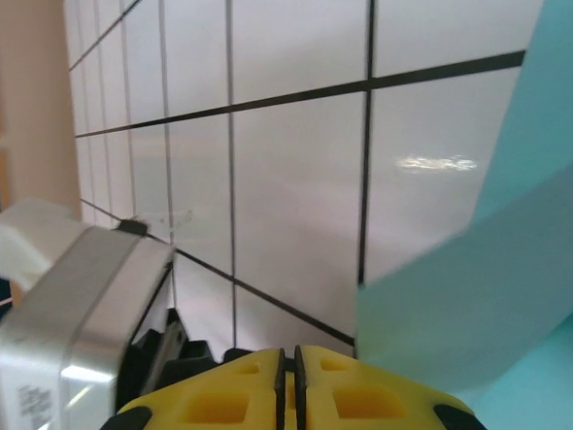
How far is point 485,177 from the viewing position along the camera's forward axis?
0.355ft

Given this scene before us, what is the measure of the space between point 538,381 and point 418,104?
87 mm

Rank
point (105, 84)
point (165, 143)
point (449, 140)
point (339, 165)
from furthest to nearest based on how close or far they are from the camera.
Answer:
point (105, 84) → point (165, 143) → point (339, 165) → point (449, 140)

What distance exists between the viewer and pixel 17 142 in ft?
1.974

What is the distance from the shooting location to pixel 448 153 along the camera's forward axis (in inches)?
4.58

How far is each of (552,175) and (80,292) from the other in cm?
11.3

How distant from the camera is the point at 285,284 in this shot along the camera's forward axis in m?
0.190

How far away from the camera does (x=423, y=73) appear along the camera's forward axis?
12.0 centimetres

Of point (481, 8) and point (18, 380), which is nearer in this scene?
point (18, 380)

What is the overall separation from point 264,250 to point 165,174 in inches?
5.71

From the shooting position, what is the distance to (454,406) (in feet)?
0.204

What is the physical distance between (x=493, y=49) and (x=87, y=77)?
1.702 ft

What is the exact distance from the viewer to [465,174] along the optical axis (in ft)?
0.369

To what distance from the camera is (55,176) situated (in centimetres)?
63.4

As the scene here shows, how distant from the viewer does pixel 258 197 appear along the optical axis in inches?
7.91

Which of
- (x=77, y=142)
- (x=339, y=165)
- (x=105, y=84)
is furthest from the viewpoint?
(x=77, y=142)

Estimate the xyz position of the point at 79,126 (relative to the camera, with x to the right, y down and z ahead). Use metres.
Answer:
(-0.314, -0.134, 0.578)

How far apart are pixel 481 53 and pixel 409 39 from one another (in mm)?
25

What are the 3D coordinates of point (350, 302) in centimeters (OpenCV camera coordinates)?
(2.6, 3.5, 15.5)

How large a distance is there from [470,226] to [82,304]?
4.07 inches

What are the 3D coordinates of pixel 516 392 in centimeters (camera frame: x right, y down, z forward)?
(6.4, 5.0, 10.6)

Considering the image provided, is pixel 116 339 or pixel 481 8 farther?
pixel 481 8
